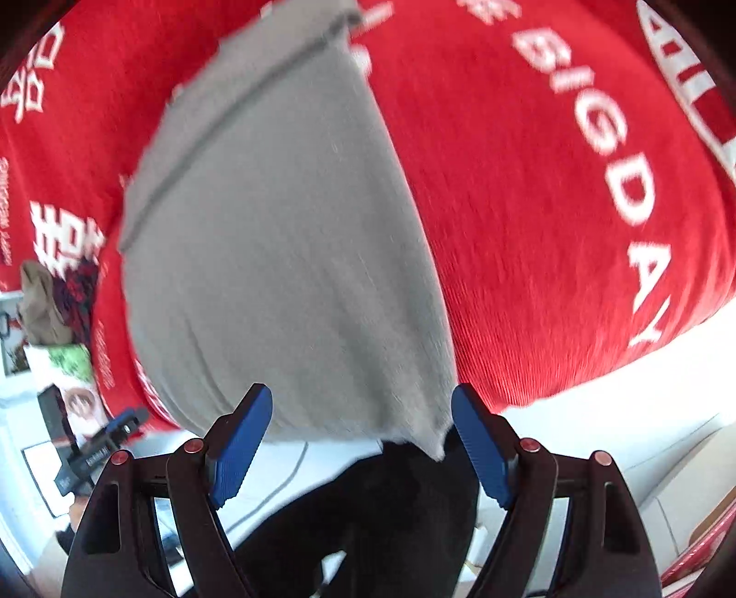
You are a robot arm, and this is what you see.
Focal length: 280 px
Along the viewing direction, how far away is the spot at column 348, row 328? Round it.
15 centimeters
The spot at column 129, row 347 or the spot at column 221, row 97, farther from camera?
the spot at column 129, row 347
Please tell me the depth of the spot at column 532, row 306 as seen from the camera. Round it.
11 centimeters
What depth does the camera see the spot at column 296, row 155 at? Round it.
15 centimeters
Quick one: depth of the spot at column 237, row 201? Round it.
18 centimeters
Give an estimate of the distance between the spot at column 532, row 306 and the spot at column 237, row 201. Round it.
19 centimeters
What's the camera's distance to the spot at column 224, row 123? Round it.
18 centimeters
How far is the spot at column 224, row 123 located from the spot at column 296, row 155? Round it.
10 centimeters
